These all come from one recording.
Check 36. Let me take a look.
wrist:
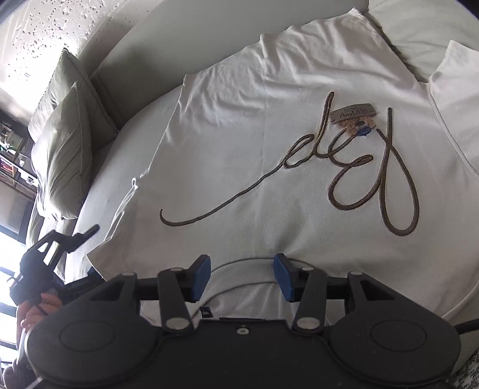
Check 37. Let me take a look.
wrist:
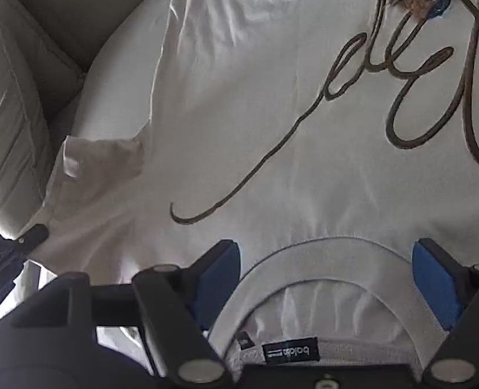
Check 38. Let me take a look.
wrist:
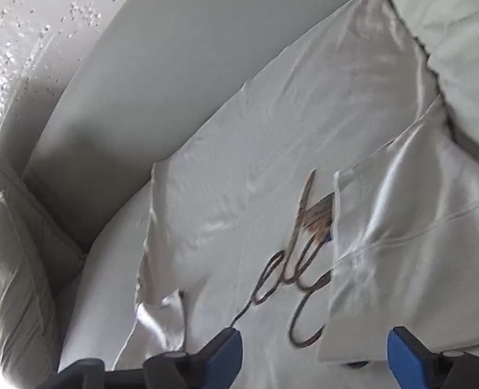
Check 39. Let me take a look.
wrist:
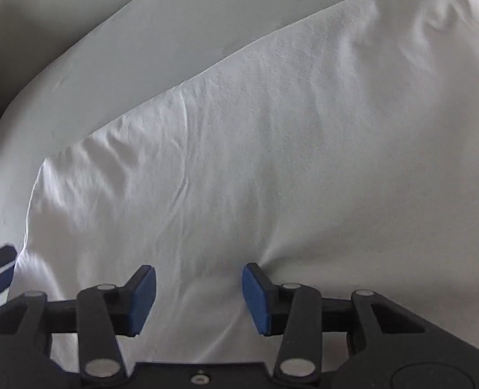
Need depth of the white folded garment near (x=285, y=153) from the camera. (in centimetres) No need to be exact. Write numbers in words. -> eighteen centimetres
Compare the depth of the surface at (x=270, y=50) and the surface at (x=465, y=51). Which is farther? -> the surface at (x=270, y=50)
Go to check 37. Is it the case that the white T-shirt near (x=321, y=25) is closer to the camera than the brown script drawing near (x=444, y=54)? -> no
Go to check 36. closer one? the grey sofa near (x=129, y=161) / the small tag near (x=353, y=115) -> the small tag
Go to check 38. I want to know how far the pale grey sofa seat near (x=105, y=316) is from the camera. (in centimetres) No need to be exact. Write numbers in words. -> fifty-eight centimetres
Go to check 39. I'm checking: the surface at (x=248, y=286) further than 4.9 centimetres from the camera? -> yes
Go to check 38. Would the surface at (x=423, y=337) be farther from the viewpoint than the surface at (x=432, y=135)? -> no
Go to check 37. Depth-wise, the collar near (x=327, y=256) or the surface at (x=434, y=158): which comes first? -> the surface at (x=434, y=158)
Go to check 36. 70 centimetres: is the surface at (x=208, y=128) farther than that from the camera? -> no
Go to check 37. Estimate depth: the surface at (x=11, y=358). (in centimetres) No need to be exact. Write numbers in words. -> six centimetres
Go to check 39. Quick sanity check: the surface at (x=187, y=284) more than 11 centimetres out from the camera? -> yes
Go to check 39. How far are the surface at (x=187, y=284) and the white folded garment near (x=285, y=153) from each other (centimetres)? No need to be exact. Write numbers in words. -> nine centimetres
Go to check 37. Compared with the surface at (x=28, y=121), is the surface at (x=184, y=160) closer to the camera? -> yes
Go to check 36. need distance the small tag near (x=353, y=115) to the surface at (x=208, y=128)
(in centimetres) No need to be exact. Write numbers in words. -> twenty-one centimetres
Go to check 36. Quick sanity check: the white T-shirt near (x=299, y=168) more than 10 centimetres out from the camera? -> yes
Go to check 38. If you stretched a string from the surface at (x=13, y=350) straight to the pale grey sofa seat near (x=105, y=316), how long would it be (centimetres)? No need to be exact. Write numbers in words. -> thirty-eight centimetres
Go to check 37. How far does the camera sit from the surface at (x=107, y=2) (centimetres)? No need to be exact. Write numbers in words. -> seventy-two centimetres
